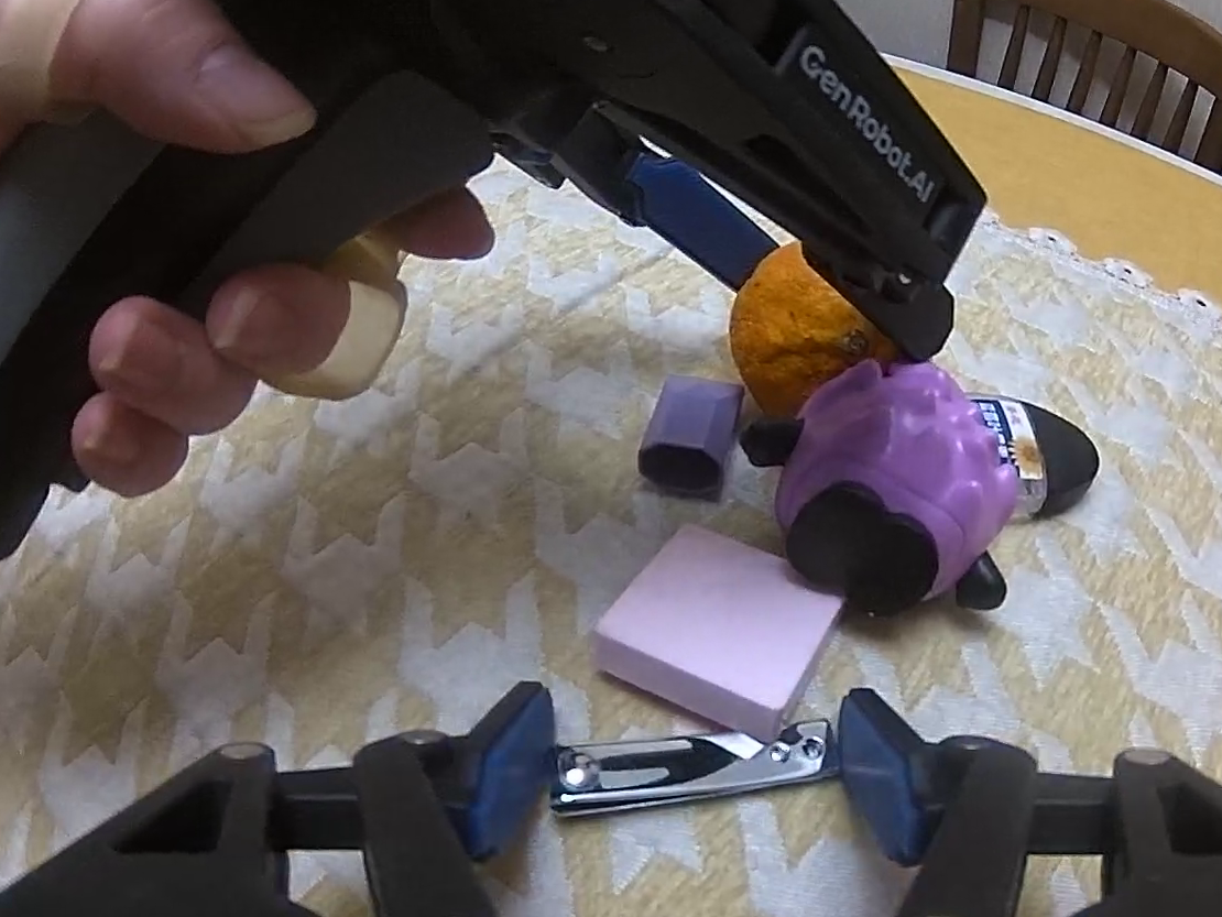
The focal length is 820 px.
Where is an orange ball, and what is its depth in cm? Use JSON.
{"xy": [799, 331], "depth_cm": 19.1}
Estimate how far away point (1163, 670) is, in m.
0.177
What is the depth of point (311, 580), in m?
0.189
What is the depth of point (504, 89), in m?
0.107
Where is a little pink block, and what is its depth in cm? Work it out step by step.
Position in the image: (719, 630)
Edge pixels: (629, 586), (811, 670)
Size in the image = √((811 - 629)² + (670 - 586)²) = 200 px
Actual size ≈ 4.2 cm
Depth = focal length · actual size / size in the image = 820 · 4.2 / 200 = 17.2 cm
